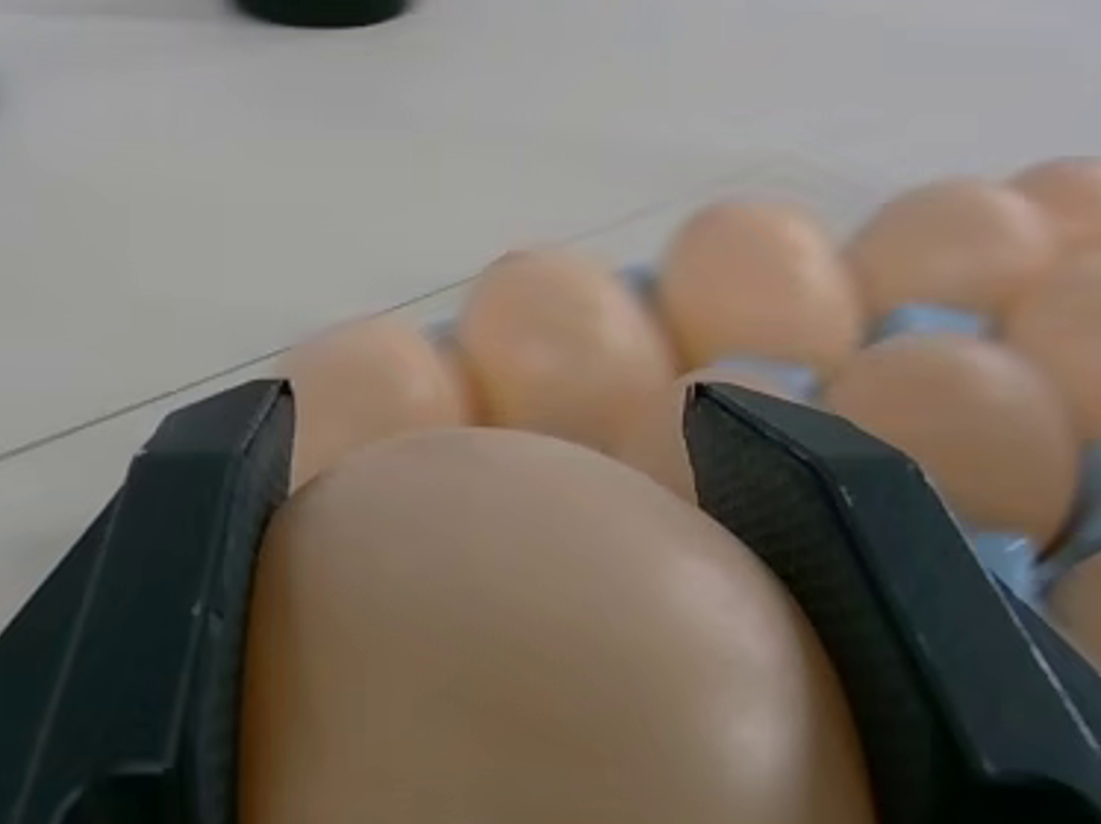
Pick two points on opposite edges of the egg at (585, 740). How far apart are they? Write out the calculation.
Actual size: about 3.6 cm
Opposite edges: (245, 740), (852, 740)
Apparent size = 852 - 245 = 607 px
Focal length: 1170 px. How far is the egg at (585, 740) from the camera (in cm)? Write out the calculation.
Distance from the camera = focal length * actual size / apparent size = 1170 * 3.6 / 607 = 6.9 cm
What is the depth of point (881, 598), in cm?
6.7
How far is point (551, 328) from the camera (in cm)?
20.1
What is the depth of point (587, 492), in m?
0.080
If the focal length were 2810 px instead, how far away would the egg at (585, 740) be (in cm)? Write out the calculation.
Distance from the camera = focal length * actual size / apparent size = 2810 * 3.6 / 607 = 16.7 cm
